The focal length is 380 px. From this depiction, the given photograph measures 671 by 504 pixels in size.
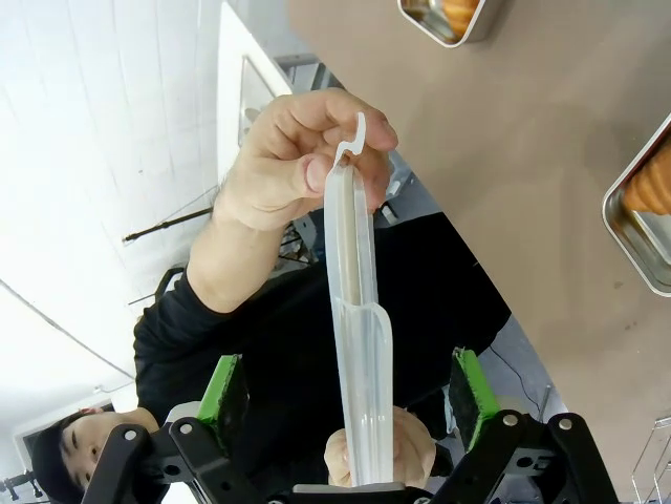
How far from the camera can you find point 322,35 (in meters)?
0.680

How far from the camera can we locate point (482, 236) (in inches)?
21.25

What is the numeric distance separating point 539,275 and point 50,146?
7.474 feet

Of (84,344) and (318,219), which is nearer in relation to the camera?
(318,219)

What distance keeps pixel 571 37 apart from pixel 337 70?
1.570 feet

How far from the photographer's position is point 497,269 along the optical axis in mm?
535

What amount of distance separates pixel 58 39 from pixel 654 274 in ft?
6.811

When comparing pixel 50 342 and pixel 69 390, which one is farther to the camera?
pixel 69 390

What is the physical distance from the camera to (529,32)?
1.125 ft

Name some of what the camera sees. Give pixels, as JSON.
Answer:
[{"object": "clear lid", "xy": [356, 306]}]

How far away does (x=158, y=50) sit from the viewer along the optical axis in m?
1.614

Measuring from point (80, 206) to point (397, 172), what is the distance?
2.045 m

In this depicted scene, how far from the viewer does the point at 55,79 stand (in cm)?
134.6

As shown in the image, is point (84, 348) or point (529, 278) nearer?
point (529, 278)

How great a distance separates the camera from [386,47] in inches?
21.82

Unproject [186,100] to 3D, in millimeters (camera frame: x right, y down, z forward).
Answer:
(-876, -909, 2006)

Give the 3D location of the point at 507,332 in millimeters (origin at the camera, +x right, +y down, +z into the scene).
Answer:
(872, 391, 1751)

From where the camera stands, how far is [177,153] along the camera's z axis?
2327 millimetres
